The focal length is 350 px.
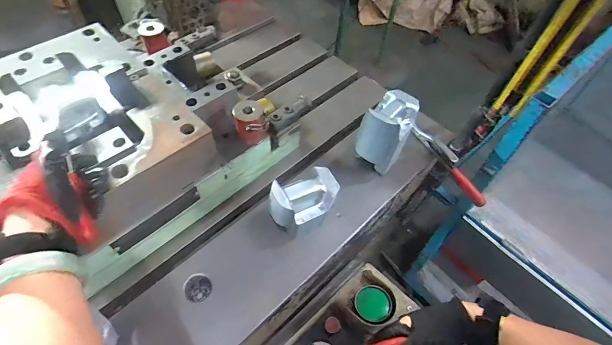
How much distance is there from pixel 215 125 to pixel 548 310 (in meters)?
0.971

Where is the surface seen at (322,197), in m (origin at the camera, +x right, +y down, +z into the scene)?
(0.028, 0.043, 0.598)

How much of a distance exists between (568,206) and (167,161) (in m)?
1.260

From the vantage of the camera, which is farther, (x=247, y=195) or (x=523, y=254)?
(x=523, y=254)

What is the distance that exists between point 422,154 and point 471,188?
0.407 ft

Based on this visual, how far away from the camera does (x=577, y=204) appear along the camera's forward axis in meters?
1.137

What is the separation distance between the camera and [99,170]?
17.31 inches

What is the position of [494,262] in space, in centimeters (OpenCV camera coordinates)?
(54.5, 26.0, 100.1)

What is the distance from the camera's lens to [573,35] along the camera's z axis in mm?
658

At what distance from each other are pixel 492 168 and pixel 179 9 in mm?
789

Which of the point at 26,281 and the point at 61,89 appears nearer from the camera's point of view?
the point at 26,281

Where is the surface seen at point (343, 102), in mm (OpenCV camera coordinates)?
(89, -167, 832)

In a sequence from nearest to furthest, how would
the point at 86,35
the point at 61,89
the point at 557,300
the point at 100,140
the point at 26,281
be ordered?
the point at 26,281, the point at 100,140, the point at 61,89, the point at 86,35, the point at 557,300

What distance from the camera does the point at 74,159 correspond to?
460 millimetres

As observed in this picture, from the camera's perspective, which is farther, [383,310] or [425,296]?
[425,296]

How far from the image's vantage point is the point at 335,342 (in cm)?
63.8

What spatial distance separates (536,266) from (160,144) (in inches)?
37.48

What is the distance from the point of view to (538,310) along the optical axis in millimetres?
951

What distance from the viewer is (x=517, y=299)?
1.011 meters

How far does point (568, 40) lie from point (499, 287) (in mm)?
713

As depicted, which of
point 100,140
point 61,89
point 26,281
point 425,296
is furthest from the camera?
point 425,296

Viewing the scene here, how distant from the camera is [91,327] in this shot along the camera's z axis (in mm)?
287

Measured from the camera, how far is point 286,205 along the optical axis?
565mm
